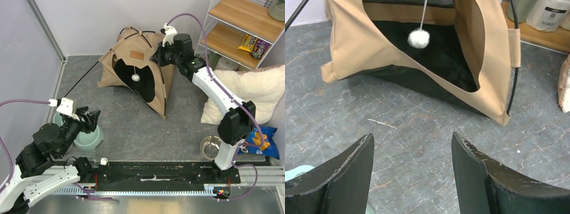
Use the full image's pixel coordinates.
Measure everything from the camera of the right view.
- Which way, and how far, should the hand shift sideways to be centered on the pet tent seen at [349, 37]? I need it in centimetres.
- 10.3 cm left
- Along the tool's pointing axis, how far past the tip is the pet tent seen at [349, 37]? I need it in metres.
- approx. 0.247 m
